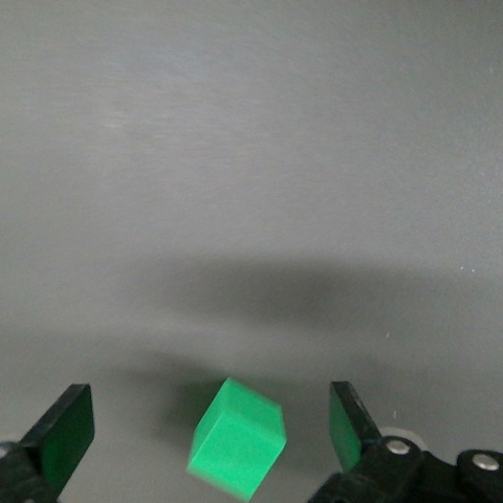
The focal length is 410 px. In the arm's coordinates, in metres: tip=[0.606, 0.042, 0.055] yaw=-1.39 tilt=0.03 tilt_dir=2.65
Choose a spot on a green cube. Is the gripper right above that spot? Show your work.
Green cube: at (237, 438)
Going straight down, the gripper lands at: (221, 356)
Error right in the picture ≈ 0.009 m
Error up in the picture ≈ -0.027 m
Picture right, in the arm's axes = (cos(yaw), sin(yaw)) = (cos(-1.39), sin(-1.39)) = (0.180, -0.984)
Picture up, in the arm's axes = (-sin(yaw), cos(yaw)) = (0.984, 0.180)
Move = error right * picture right + error up * picture up = 0.009 * (0.180, -0.984) + (-0.027) * (0.984, 0.180) = (-0.025, -0.014) m
Target = tip + move = (0.606, 0.042) + (-0.025, -0.014) = (0.581, 0.028) m
Length of the move = sqrt((-0.025)^2 + (-0.014)^2) = 0.029 m
Lined up (within 0.02 m)? 0.029 >= 0.02, so no
